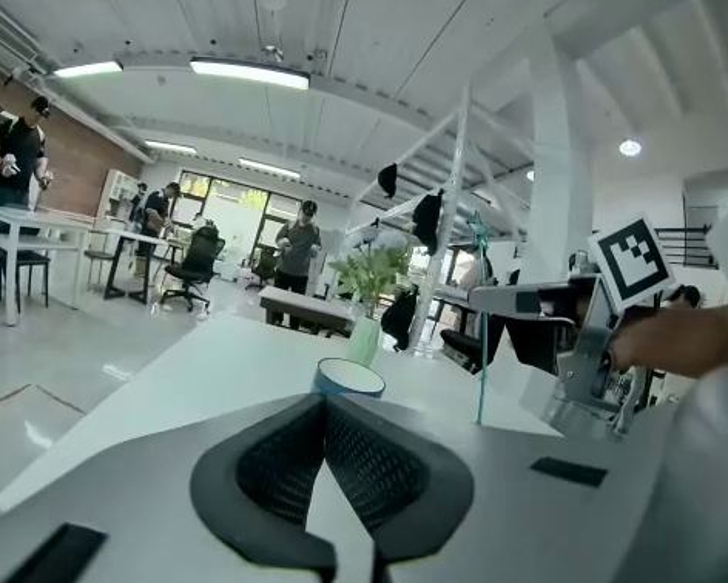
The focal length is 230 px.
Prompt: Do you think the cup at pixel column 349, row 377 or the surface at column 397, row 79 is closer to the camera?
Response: cup at pixel column 349, row 377

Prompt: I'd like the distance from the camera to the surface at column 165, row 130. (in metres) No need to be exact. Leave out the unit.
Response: 3.15

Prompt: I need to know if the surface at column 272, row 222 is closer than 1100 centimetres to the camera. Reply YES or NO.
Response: YES

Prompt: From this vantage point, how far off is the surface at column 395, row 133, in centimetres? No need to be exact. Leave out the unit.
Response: 312

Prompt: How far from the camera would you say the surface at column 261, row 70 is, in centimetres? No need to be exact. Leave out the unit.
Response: 158

